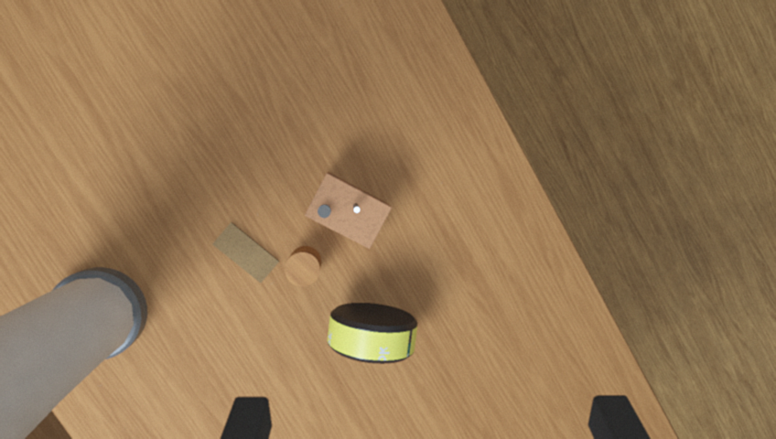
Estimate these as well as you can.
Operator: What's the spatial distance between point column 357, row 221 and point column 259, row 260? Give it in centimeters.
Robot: 11.9
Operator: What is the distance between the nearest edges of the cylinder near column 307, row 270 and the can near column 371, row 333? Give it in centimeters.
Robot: 3.3
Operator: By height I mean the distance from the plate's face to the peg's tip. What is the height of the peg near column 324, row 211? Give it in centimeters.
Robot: 0.6
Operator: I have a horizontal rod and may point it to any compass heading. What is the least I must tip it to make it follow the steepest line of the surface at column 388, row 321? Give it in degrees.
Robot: 90
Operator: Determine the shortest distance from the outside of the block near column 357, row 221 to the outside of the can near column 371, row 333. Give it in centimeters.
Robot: 6.4
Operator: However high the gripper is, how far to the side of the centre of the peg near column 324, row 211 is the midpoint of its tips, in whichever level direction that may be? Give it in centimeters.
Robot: 4.8
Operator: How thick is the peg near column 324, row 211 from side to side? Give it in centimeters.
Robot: 1.2
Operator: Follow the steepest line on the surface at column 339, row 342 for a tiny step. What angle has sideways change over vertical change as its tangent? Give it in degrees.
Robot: 42
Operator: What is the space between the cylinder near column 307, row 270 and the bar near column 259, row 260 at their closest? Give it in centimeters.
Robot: 1.0
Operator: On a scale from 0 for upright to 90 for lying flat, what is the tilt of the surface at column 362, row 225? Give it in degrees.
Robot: 90
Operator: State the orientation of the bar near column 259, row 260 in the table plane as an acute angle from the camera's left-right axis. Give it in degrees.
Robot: 41
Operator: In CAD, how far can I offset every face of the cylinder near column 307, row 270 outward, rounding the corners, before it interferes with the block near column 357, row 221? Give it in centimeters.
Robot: 3.2
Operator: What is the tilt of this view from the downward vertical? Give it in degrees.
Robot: 8
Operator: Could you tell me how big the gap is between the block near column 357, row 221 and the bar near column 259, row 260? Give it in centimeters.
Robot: 5.9
